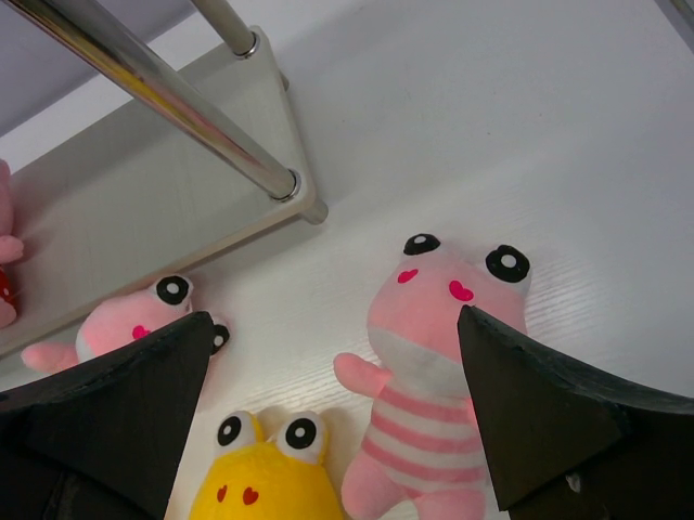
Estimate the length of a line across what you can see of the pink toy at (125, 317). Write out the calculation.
Physical size: about 15.4 cm
Opposite edges: (28, 366), (191, 285)
Size in the image = sqrt((191 - 28)^2 + (366 - 285)^2) = 182 px
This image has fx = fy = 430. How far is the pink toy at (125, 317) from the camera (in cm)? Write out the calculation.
Depth = focal length * physical size / size in the image = 430 * 15.4 / 182 = 36.4 cm
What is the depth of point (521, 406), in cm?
9.5
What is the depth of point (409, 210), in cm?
37.7
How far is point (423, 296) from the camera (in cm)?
27.1
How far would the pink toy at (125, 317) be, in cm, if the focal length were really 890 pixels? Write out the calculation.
Depth = focal length * physical size / size in the image = 890 * 15.4 / 182 = 75.3 cm
